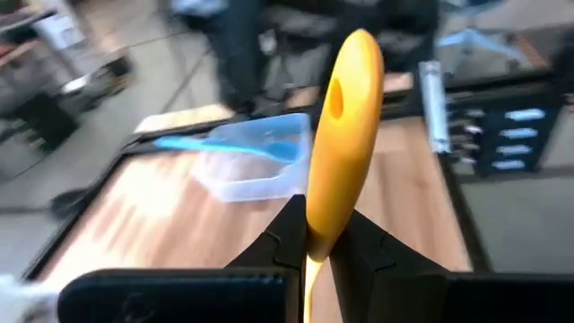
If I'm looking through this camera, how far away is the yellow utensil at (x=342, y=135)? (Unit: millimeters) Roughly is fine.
62 mm
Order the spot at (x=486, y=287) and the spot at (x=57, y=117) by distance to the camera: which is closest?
the spot at (x=486, y=287)
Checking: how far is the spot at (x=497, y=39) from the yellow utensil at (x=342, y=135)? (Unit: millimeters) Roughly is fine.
2073 mm
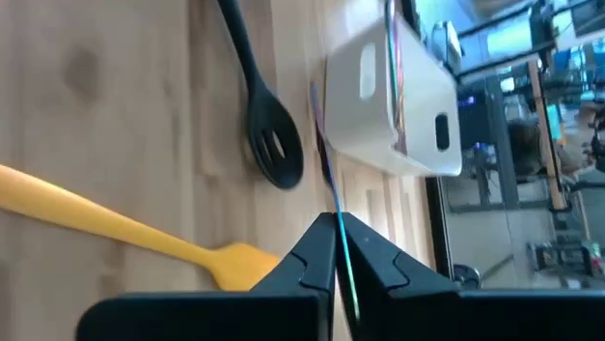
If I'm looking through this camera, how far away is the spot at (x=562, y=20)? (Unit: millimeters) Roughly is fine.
2852 mm
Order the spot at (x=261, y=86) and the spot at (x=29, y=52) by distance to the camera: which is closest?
the spot at (x=29, y=52)
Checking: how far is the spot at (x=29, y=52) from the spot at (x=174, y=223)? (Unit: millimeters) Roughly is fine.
121 mm
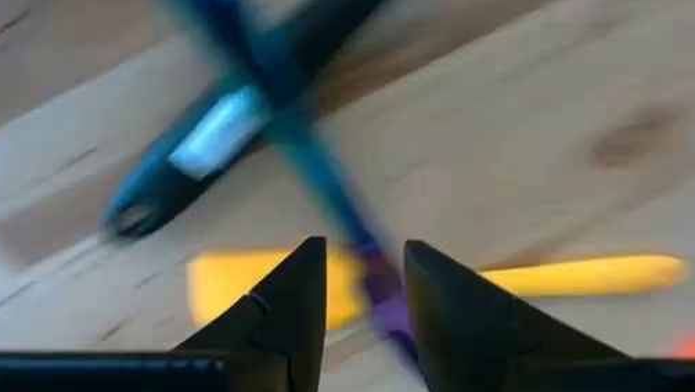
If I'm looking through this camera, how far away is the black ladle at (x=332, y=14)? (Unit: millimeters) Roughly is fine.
128 mm
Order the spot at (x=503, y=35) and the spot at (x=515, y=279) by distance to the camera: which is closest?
the spot at (x=503, y=35)
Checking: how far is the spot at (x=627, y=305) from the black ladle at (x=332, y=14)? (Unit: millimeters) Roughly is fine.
196 mm
